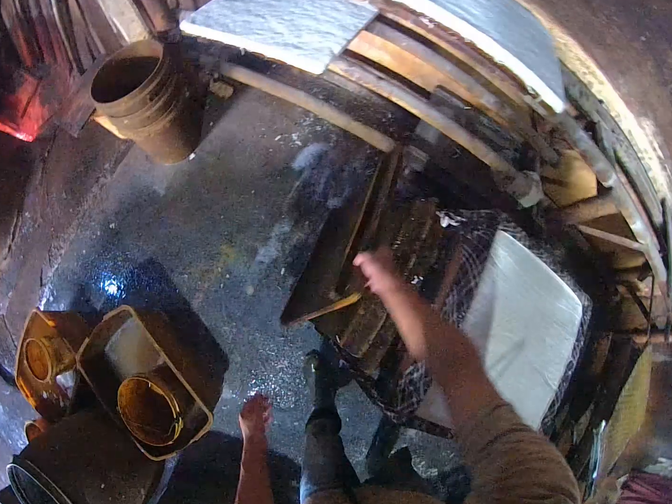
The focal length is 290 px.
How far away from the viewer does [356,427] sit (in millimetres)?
1162

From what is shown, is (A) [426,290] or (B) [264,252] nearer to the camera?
(A) [426,290]

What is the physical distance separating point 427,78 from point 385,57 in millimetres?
219

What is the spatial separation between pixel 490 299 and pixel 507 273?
0.274 ft

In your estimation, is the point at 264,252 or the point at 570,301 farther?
the point at 264,252

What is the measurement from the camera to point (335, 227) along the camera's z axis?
114.6cm

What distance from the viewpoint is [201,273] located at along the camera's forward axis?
1156 mm

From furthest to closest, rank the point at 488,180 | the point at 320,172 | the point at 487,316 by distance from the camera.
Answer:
the point at 320,172 > the point at 488,180 > the point at 487,316

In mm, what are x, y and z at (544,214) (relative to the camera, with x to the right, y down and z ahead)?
(741, -130, 831)

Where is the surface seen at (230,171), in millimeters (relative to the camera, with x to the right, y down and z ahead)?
(-469, -365, 1214)

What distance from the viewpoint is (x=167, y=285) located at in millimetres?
1121

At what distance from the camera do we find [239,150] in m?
1.222

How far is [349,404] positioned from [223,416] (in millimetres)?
564

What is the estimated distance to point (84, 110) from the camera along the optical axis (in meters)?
0.753

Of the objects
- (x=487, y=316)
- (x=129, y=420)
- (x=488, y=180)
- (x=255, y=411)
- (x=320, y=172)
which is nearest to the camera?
(x=255, y=411)

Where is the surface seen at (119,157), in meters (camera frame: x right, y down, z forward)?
(-1.099, -0.493, 1.132)

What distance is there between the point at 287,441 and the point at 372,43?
188.0cm

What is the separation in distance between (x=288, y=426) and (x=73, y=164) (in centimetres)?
179.1

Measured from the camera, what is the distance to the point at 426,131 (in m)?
1.086

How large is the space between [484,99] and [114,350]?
6.061 ft

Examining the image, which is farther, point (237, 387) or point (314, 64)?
point (237, 387)

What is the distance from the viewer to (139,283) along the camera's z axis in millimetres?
1090

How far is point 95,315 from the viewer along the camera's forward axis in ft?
3.353
